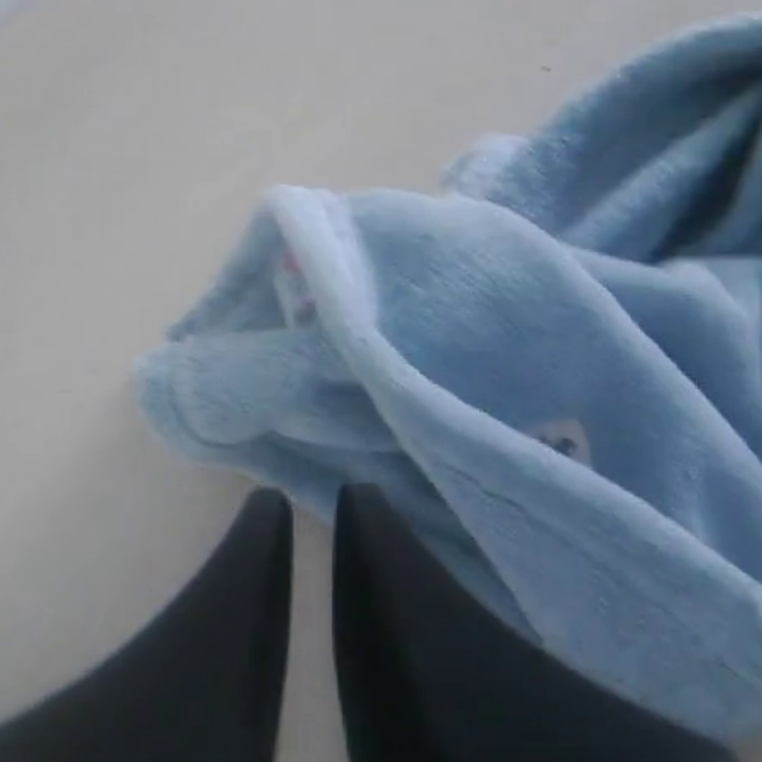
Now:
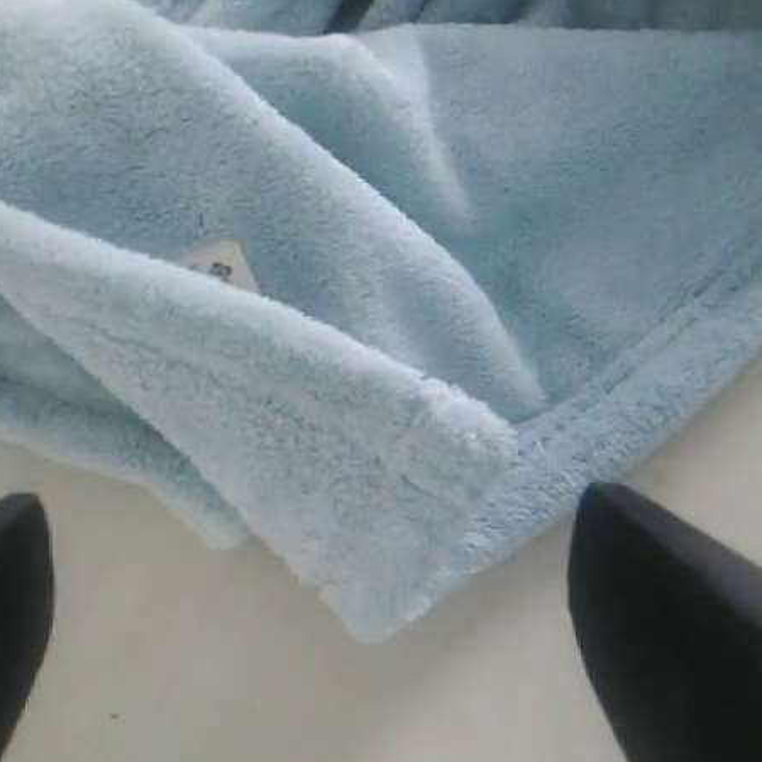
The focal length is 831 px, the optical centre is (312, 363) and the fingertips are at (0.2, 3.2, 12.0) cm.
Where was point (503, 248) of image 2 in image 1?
out of view
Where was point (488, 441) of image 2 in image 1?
out of view
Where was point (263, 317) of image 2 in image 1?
[627, 508]
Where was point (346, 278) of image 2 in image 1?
[669, 467]
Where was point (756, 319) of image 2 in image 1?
out of view
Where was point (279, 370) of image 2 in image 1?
[630, 552]
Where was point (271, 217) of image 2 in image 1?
[617, 410]
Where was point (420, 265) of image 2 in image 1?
[735, 468]
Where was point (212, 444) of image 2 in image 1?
[544, 589]
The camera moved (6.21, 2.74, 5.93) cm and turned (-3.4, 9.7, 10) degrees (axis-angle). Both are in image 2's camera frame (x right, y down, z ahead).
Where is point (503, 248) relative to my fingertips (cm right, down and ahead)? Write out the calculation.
In image 1: out of view, so can't triangulate
Depth ~ 25.2 cm
Right of the camera = (x - centre x) * depth / focal length = (503 - 312) * 25.2 / 831 = 5.8 cm
Down from the camera = (y - centre y) * depth / focal length = (248 - 363) * 25.2 / 831 = -3.5 cm
From the fingertips = (right, down, depth) - fingertips = (5.8, -3.5, 25.2) - (0.2, 3.2, 12.0) = (5.6, -6.7, 13.2) cm
Would the fingertips close on that exact spot? no
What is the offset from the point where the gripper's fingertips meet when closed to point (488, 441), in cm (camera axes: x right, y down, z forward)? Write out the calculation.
In image 1: out of view, so can't triangulate
Depth ~ 17.9 cm
Right of the camera = (x - centre x) * depth / focal length = (488 - 312) * 17.9 / 831 = 3.8 cm
Down from the camera = (y - centre y) * depth / focal length = (441 - 363) * 17.9 / 831 = 1.7 cm
From the fingertips = (right, down, depth) - fingertips = (3.8, 1.7, 17.9) - (0.2, 3.2, 12.0) = (3.6, -1.5, 5.9) cm
Would the fingertips close on that exact spot? no
